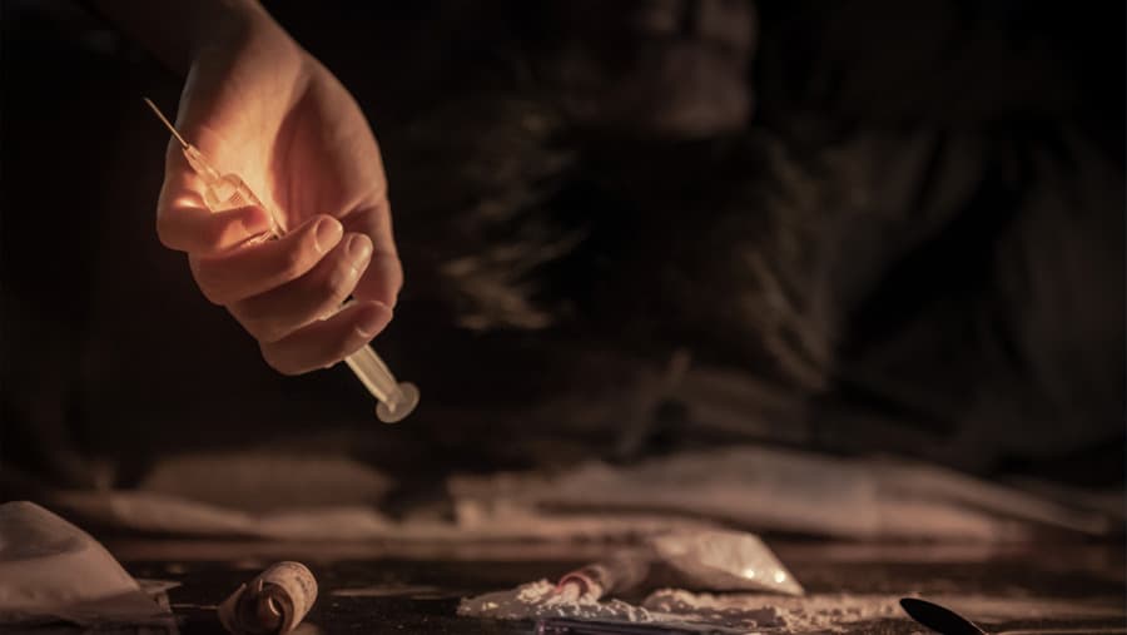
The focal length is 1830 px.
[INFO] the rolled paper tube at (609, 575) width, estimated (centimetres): 1.2
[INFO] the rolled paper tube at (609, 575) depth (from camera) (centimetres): 62.3
